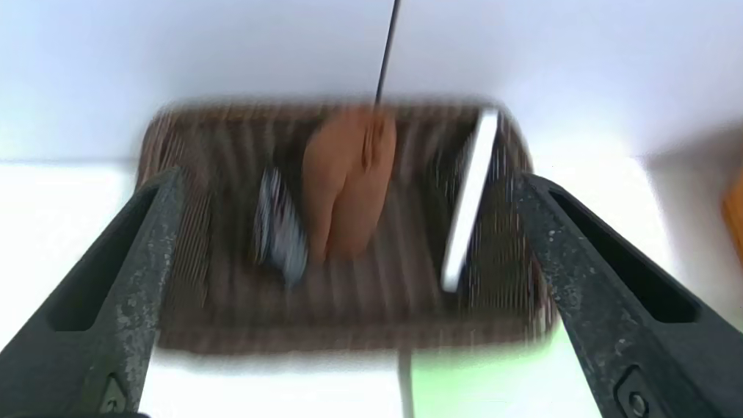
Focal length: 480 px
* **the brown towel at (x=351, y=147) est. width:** 2.7 inches
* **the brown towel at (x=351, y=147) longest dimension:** 5.3 inches
